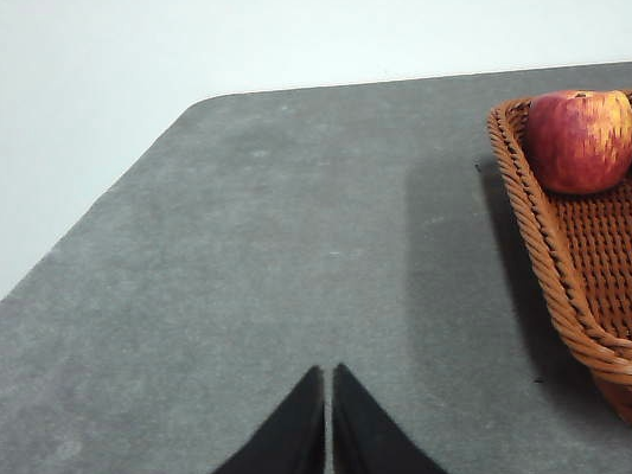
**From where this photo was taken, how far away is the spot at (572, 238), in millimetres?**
around 335 millimetres

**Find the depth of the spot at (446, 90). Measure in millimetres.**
around 653 millimetres

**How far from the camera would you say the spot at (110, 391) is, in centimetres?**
around 29.0 centimetres

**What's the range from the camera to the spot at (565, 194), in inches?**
around 15.1 inches

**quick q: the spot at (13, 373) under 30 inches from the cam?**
yep

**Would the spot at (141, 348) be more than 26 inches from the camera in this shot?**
nope

